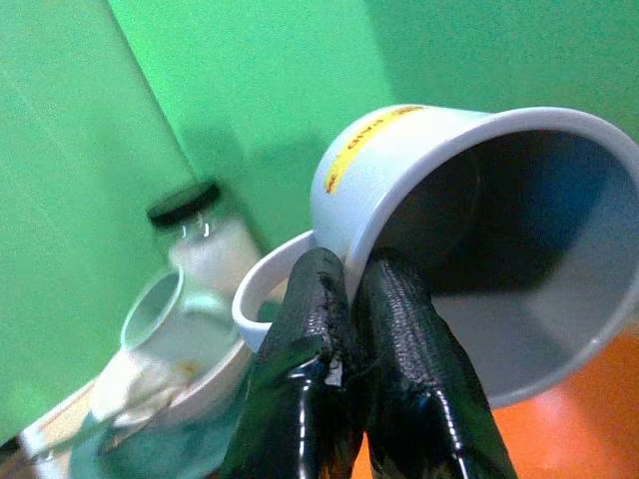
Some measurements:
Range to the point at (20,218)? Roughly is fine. Estimated at 45 cm.
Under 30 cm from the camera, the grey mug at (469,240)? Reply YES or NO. YES
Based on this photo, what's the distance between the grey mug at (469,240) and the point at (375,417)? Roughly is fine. About 11 cm, straight-line.
